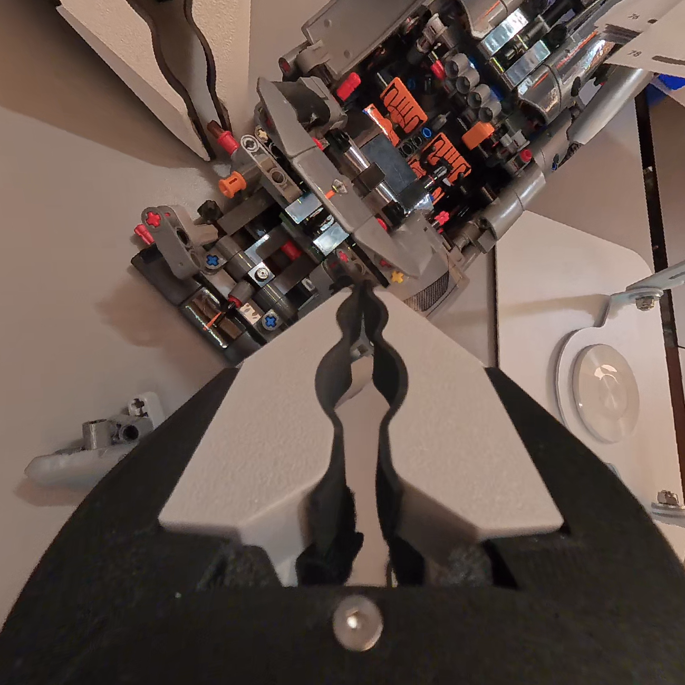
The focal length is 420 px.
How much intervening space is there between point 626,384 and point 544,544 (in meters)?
0.261

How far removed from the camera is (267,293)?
16.8 cm

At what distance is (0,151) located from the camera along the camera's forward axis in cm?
15.6

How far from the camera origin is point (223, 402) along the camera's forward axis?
8.7cm

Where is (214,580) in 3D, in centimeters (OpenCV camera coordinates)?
(-1.7, 3.2, 6.0)

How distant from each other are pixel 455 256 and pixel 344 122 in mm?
72

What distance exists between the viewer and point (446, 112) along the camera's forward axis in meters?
0.196

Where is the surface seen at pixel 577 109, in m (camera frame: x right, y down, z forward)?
(0.127, -0.127, 0.219)

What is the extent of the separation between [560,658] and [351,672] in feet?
0.075

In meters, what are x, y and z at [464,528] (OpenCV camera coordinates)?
(0.019, 0.028, 0.064)

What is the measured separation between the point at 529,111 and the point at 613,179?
0.586 ft

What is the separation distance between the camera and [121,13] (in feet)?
0.461

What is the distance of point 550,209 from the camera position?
0.284 meters

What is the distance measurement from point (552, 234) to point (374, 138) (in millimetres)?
166

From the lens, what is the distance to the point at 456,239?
19.5cm

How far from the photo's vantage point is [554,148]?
214 millimetres

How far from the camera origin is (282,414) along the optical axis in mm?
84

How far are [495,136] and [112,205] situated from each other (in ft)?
0.555
